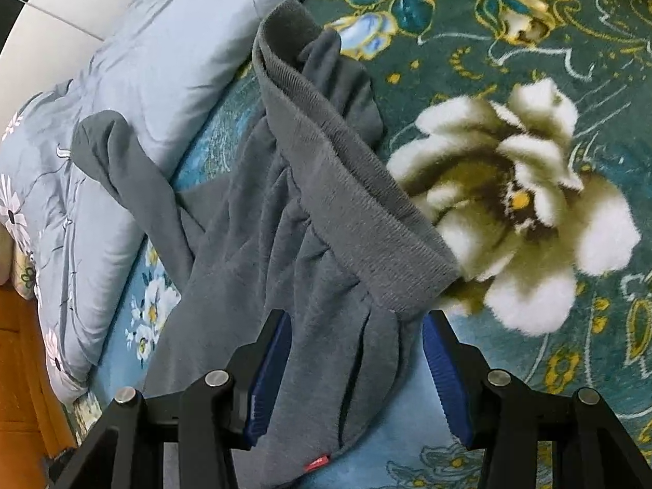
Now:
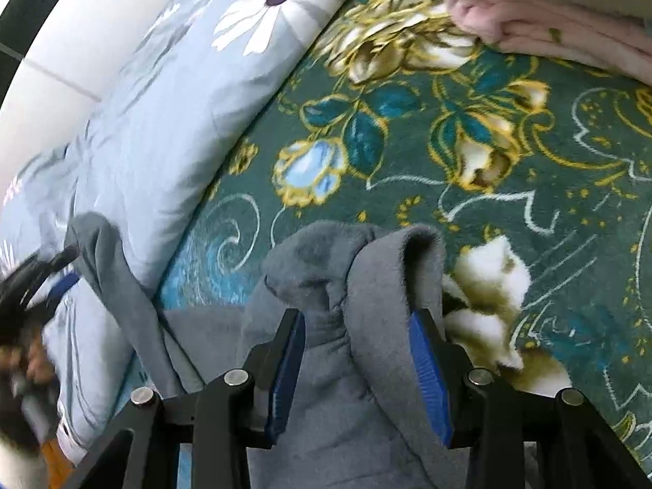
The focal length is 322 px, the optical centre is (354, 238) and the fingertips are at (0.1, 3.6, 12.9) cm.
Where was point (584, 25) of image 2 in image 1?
out of view
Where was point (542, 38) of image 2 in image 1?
out of view
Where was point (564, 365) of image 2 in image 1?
[619, 188]
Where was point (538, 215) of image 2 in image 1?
[577, 66]
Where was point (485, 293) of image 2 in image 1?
[539, 120]
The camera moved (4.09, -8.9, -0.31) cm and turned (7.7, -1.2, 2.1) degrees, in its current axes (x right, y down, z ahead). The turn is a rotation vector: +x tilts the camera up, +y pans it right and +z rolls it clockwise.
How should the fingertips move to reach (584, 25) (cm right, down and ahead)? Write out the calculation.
Same point in image 1: out of view, so can't triangulate
Depth ≈ 14.1 cm
Right of the camera ≈ 16.0 cm
Down from the camera ≈ -14.8 cm
Offset = (right, down, depth) − fingertips = (16.0, -14.8, 14.1) − (0.1, 3.6, 12.9) = (15.9, -18.4, 1.2) cm
Would the fingertips close on that exact spot? no
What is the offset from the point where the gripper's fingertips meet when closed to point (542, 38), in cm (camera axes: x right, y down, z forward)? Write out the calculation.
Same point in image 1: out of view, so can't triangulate
Depth ≈ 17.4 cm
Right of the camera ≈ 14.1 cm
Down from the camera ≈ -15.0 cm
Offset = (right, down, depth) − fingertips = (14.1, -15.0, 17.4) − (0.1, 3.6, 12.9) = (14.0, -18.6, 4.5) cm
Would the fingertips close on that exact spot? no
